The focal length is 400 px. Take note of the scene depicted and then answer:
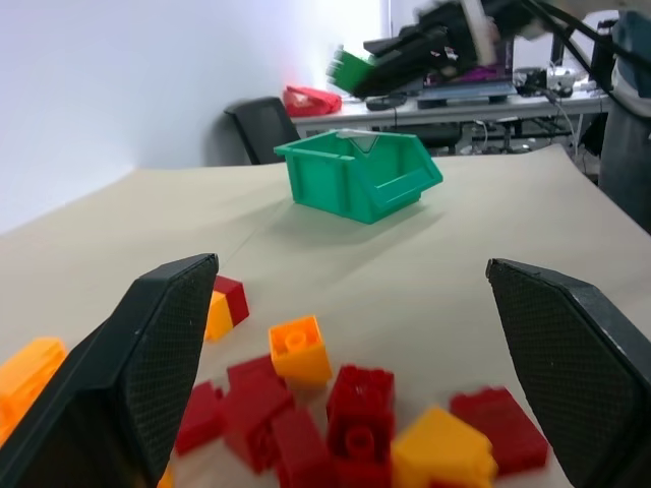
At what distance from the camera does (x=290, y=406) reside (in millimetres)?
209

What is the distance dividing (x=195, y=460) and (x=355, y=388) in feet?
0.30

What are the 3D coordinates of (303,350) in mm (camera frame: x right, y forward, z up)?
(-12, 232, -61)

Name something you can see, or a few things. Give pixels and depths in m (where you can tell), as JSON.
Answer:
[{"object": "bin", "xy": [358, 175], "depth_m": 0.438}, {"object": "block", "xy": [350, 69]}]

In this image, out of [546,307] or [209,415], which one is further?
[209,415]

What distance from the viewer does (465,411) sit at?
0.20 m

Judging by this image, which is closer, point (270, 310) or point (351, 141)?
point (270, 310)

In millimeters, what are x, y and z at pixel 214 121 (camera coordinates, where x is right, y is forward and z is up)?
(-275, 993, 308)

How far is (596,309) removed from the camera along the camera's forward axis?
2.69 inches

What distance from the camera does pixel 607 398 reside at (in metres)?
0.06

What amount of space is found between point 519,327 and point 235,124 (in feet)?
3.49

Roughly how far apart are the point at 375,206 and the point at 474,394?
268 millimetres

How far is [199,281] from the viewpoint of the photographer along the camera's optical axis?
0.09 metres

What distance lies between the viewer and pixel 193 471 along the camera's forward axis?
203 millimetres

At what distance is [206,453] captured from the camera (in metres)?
0.21

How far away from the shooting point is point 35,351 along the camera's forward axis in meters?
0.24

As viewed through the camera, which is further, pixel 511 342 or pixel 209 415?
pixel 209 415

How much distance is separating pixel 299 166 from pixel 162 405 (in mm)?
462
